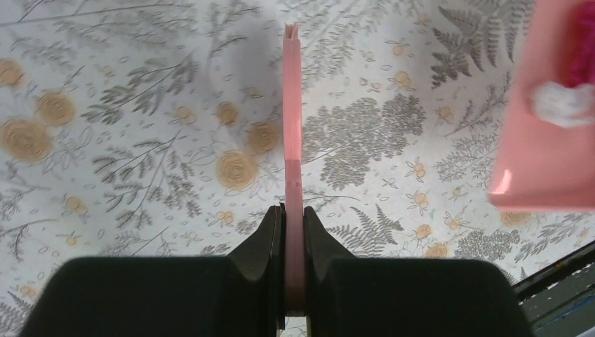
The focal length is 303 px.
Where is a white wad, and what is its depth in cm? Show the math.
Position in the image: (565, 104)
Edges: (563, 86), (563, 126)
Size in the image = 126 - 86 = 40 px
Real size ≈ 2.5 cm
Depth = focal length · real size / size in the image = 303 · 2.5 / 40 = 18.9 cm
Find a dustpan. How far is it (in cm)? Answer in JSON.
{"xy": [540, 140], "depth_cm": 21.3}
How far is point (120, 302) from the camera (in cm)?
3.1
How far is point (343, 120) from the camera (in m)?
0.290
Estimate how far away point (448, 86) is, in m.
0.291
